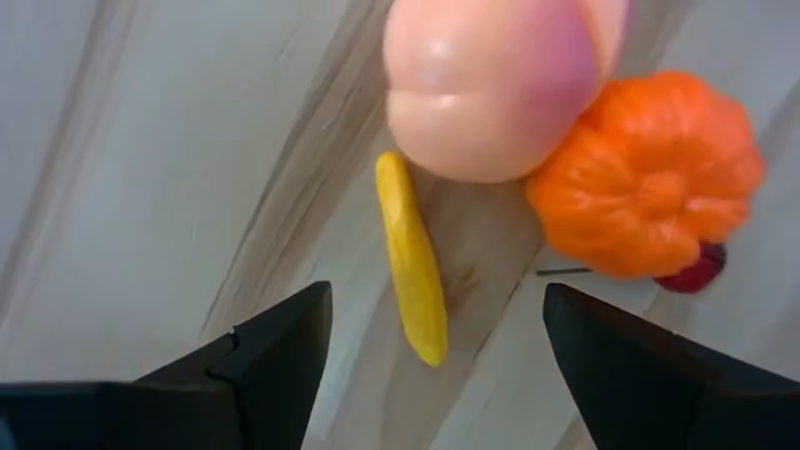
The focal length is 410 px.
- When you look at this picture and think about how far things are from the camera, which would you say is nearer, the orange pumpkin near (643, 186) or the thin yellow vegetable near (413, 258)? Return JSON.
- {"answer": "orange pumpkin"}
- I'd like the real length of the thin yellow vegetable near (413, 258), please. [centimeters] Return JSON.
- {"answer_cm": 6.7}
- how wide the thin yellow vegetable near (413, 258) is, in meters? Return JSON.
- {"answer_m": 0.013}
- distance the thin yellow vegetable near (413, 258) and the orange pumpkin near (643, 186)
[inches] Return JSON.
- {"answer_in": 2.3}
